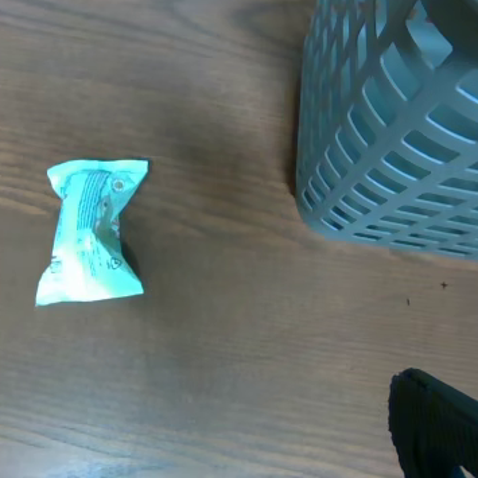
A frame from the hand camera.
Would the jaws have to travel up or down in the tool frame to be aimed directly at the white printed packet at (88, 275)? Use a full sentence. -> For pointing at the white printed packet at (88, 275), the required vertical shift in the end effector's frame is down.
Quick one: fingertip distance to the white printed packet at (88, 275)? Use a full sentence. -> The gap from the gripper tips to the white printed packet at (88, 275) is around 0.238 m.
